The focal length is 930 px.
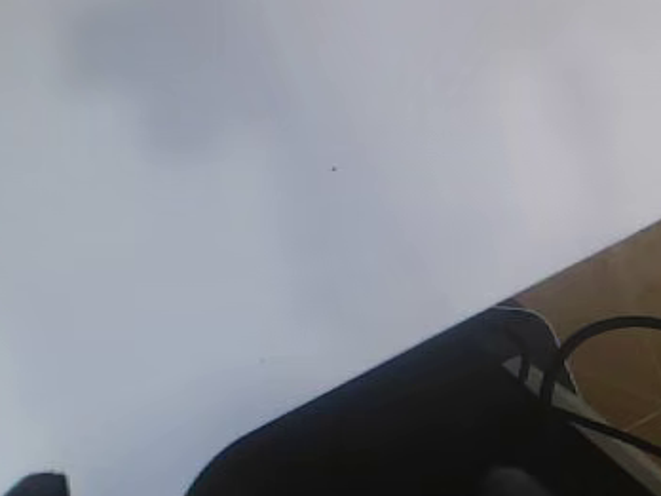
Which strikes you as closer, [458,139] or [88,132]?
[88,132]

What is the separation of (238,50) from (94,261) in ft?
0.286

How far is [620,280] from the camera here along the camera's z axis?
124.4 centimetres

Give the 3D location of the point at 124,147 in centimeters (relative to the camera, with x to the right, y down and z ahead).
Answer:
(-6.8, -3.3, 30.8)

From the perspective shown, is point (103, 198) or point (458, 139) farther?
point (458, 139)

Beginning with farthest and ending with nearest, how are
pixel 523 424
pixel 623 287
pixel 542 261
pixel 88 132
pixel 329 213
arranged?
pixel 623 287
pixel 523 424
pixel 542 261
pixel 329 213
pixel 88 132

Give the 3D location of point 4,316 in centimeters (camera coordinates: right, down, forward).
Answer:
(-10.5, 2.2, 29.4)

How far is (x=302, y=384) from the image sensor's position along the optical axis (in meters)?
0.324

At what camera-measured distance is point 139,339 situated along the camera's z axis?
1.008 feet

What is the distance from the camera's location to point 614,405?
124.1cm

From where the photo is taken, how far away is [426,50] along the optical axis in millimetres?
343

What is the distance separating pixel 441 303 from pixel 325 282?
0.045 metres

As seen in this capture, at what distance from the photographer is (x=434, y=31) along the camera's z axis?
0.345 meters

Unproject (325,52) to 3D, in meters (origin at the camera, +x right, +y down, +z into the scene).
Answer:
(-0.002, -0.068, 0.331)

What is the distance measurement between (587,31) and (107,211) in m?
0.192

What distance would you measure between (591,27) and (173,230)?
0.176 meters

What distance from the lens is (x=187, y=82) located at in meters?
0.316

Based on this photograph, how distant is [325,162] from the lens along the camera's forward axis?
0.330m

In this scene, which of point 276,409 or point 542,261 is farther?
point 542,261

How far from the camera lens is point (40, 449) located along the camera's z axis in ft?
0.970

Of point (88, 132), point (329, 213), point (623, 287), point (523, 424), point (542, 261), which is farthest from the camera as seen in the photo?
point (623, 287)

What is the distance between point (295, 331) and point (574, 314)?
95.7cm
